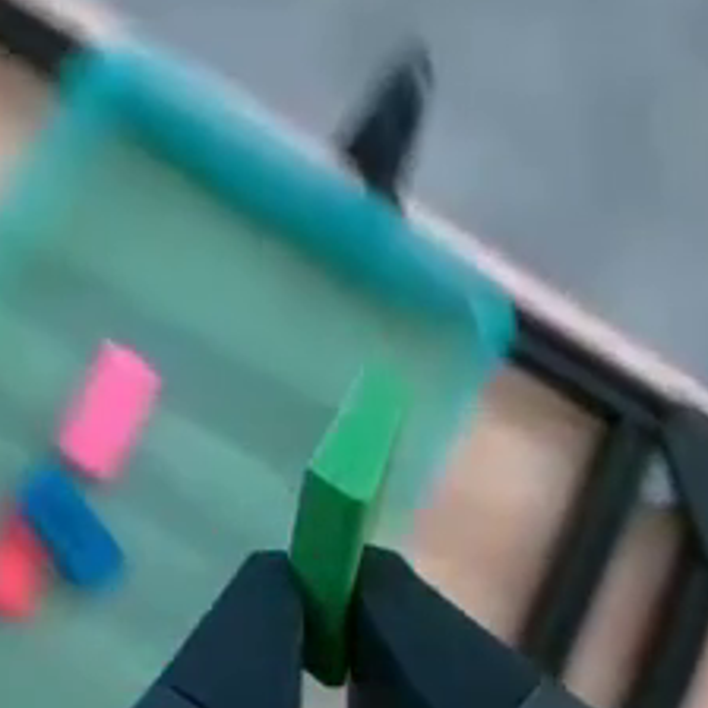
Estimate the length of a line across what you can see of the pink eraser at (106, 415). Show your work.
Physical size ≈ 5.3 cm
Opposite edges: (79, 470), (137, 354)
Size in the image = √((137 − 79)² + (470 − 354)²) = 130 px
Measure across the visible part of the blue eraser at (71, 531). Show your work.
Physical size ≈ 5.1 cm
Opposite edges: (31, 472), (105, 582)
Size in the image = √((105 − 31)² + (582 − 472)²) = 133 px
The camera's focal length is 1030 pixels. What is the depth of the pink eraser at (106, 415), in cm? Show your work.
Distance = focal length × physical size ÷ size in the image = 1030 × 5.3 ÷ 130 = 42.0 cm
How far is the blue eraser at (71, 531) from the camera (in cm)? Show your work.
Distance = focal length × physical size ÷ size in the image = 1030 × 5.1 ÷ 133 = 39.5 cm
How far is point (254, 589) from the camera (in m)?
0.095
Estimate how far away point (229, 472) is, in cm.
42.2
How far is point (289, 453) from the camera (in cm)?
42.9
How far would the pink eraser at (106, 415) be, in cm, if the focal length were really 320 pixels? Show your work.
Distance = focal length × physical size ÷ size in the image = 320 × 5.3 ÷ 130 = 13.0 cm
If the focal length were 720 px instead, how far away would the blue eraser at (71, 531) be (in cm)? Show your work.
Distance = focal length × physical size ÷ size in the image = 720 × 5.1 ÷ 133 = 27.6 cm
